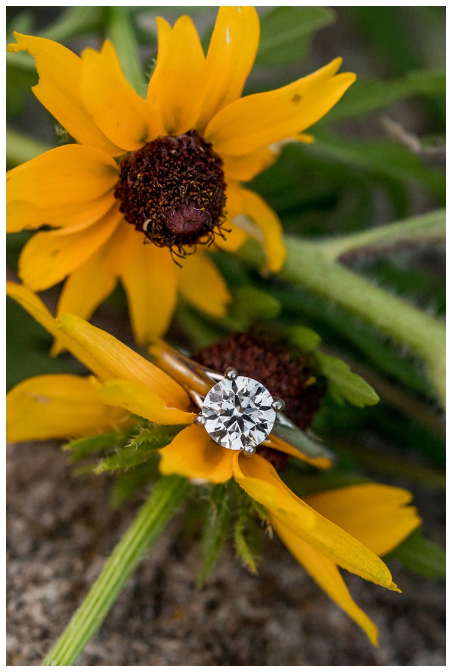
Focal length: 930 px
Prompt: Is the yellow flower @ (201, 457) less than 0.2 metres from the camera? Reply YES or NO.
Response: YES.

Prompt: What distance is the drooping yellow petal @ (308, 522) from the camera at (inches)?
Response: Approx. 3.1 inches.

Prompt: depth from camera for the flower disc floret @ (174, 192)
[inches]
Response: Approx. 3.6 inches.

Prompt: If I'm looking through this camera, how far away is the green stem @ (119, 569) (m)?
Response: Approx. 0.091 metres.

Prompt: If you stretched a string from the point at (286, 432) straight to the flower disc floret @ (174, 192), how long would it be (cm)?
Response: Approx. 2.7 centimetres.

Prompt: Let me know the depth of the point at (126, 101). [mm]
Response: Approx. 87 millimetres.

